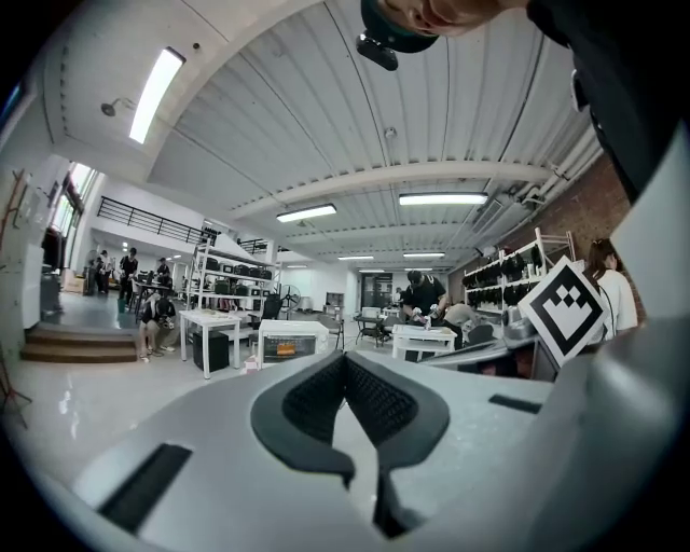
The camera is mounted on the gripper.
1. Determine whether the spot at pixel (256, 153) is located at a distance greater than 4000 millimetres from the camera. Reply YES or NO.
NO
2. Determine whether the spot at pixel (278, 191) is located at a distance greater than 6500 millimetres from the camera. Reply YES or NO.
NO
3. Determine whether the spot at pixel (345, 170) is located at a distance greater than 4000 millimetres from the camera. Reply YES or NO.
NO
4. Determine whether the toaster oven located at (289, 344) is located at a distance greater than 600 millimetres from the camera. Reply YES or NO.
YES
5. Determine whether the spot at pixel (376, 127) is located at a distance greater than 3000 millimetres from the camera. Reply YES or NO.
NO
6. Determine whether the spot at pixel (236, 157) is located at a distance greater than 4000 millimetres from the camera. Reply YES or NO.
NO
